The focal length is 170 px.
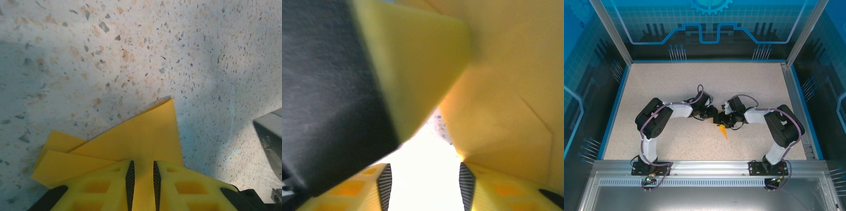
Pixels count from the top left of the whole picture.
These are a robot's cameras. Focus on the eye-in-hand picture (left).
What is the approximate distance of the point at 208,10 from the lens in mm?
118

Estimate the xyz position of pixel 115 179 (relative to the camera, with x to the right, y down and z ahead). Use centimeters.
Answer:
(-1.0, 2.9, 6.7)

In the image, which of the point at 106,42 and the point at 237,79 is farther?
the point at 237,79

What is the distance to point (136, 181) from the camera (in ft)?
0.32

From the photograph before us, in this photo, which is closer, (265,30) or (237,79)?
(237,79)

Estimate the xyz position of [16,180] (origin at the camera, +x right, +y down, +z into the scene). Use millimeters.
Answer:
(-46, 28, 62)

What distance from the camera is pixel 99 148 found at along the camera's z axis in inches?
3.16

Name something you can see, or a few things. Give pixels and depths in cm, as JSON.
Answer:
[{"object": "paper", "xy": [141, 136], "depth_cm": 9.5}, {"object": "speckled table", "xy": [131, 53], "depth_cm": 8.5}]

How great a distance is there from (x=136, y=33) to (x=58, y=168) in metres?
0.07

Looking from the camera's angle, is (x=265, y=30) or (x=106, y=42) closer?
(x=106, y=42)

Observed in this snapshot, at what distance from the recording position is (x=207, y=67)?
4.99 inches

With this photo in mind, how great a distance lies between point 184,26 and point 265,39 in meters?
0.14

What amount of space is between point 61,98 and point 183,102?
0.08m

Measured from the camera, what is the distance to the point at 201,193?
6.5 centimetres

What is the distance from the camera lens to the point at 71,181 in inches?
2.57

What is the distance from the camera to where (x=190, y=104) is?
0.397 ft

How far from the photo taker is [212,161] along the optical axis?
154 millimetres

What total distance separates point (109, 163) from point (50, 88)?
44 mm
